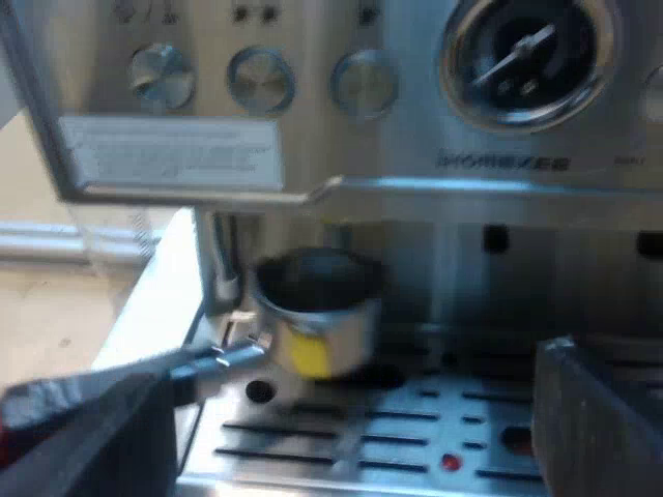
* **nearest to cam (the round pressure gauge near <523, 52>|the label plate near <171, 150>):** the round pressure gauge
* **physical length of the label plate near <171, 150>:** 0.072m
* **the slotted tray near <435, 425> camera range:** 0.352m
